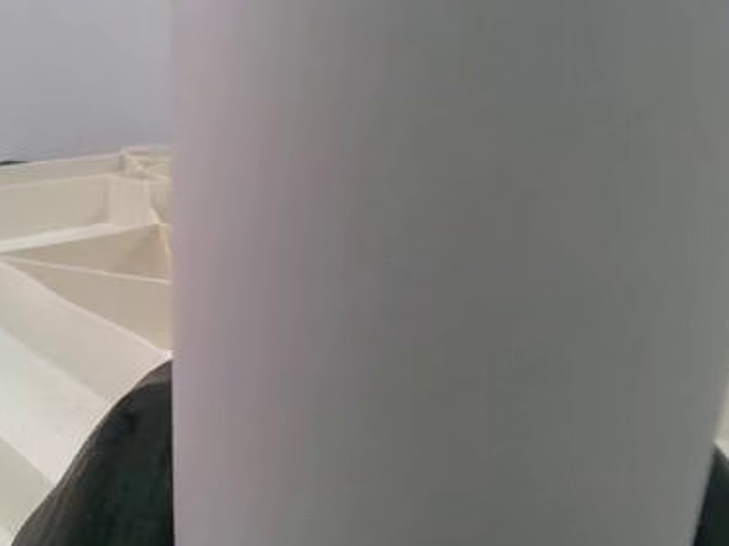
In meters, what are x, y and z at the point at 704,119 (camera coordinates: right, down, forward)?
(0.021, -0.010, 0.051)

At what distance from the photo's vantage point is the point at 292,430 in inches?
2.01

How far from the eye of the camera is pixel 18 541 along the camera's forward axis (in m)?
0.06

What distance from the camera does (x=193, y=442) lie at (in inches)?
2.11

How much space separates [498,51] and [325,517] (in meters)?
0.03

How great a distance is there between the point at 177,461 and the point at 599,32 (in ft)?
0.13

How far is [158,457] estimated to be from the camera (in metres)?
0.07

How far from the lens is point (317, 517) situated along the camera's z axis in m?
0.05

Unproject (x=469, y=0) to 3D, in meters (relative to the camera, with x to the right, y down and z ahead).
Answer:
(0.006, -0.016, 0.046)

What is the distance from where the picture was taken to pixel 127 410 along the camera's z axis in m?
0.07

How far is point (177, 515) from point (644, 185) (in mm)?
39

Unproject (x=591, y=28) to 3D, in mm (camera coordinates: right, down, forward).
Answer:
(13, -14, 47)

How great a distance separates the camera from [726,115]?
0.171 ft

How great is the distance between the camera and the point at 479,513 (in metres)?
0.05

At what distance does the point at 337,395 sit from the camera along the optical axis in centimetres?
5.1
